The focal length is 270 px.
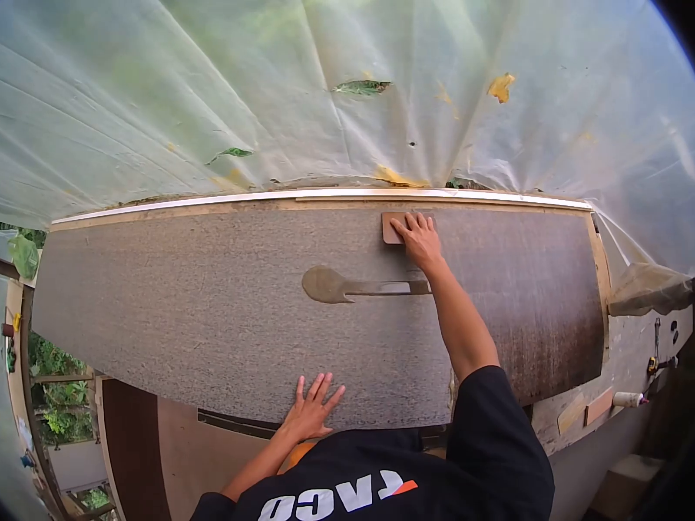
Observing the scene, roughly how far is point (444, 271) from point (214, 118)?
514 mm

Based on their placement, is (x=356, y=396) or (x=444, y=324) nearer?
(x=444, y=324)

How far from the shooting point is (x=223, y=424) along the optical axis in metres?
1.191

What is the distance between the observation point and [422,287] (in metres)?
0.661

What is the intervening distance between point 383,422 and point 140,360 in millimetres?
683

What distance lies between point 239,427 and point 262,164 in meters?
1.338

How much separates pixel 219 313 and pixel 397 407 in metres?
0.486

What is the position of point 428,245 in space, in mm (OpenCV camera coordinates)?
(171, -31, 547)

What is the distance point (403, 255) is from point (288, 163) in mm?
349

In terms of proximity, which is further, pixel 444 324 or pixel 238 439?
pixel 238 439

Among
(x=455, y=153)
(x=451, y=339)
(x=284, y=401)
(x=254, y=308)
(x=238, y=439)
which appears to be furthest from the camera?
(x=238, y=439)

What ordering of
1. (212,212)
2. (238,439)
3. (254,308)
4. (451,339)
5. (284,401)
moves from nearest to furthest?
(451,339) < (284,401) < (254,308) < (212,212) < (238,439)

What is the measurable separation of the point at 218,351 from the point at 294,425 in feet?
0.873

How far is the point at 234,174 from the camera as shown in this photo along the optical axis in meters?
0.610

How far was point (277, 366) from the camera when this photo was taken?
0.573 m

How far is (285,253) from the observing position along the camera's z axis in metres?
0.651

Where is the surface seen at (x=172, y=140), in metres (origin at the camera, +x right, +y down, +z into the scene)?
(-0.346, -0.238, 0.409)

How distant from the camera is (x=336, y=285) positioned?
0.632 m

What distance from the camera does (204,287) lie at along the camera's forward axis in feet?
2.066

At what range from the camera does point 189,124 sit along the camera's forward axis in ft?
1.222

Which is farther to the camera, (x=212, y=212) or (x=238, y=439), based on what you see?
(x=238, y=439)

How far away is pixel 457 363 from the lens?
0.364m

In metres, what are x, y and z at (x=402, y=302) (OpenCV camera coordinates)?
(0.129, 0.096, 0.608)
